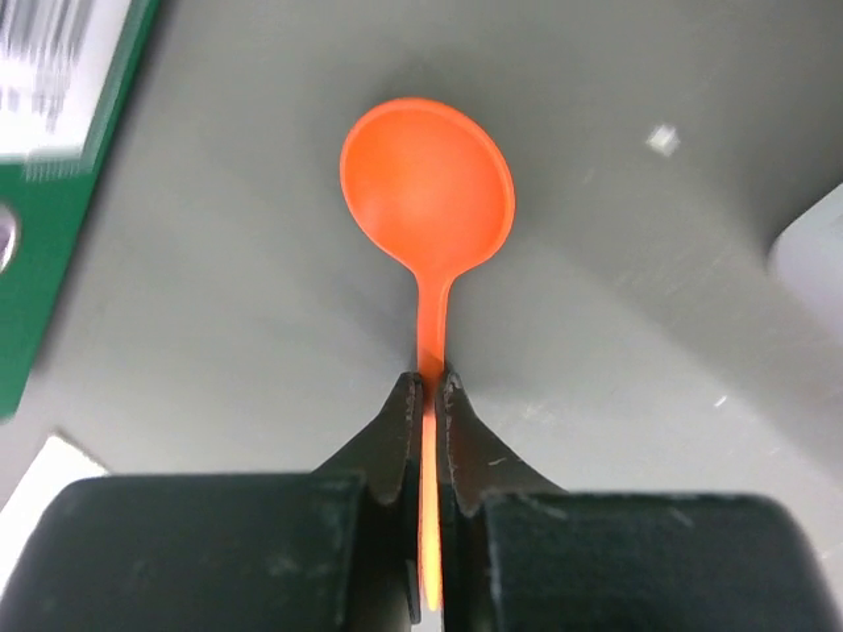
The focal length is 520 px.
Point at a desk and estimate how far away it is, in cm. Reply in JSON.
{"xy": [632, 331], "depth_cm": 13.0}
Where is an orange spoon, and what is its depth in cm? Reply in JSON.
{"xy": [427, 196], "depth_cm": 11.7}
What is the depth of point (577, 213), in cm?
12.0
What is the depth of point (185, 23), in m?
0.121
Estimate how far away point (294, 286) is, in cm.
14.6
